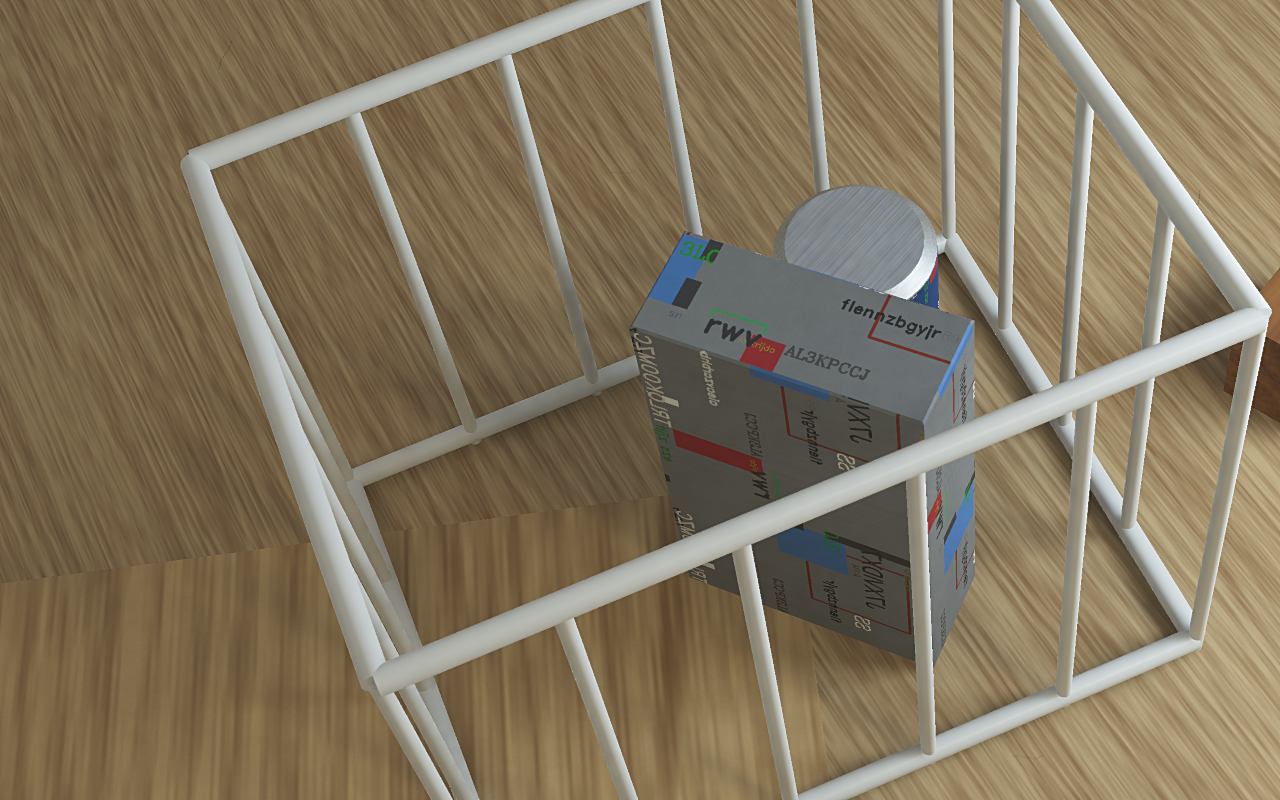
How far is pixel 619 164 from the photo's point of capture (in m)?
0.879

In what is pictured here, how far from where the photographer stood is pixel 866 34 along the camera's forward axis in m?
0.899

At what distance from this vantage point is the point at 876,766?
2.326 feet

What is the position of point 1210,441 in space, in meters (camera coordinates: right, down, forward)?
(0.210, 0.015, 0.770)

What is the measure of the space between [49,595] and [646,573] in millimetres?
347

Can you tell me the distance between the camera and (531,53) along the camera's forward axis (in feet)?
3.017

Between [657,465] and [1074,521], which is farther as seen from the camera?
[657,465]

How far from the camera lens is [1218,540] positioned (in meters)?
0.660

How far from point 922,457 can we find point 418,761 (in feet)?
0.529

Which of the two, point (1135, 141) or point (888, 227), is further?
point (888, 227)

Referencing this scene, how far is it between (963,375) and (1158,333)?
65 mm

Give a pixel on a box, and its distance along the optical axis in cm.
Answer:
[805,413], 62.7 cm

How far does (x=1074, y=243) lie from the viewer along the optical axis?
678mm

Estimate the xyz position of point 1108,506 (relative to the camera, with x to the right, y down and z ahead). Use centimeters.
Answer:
(16.8, 3.8, 75.2)

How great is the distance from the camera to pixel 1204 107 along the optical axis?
0.854 m

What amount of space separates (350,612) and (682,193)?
251 mm

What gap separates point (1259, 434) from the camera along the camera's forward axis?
0.769 m
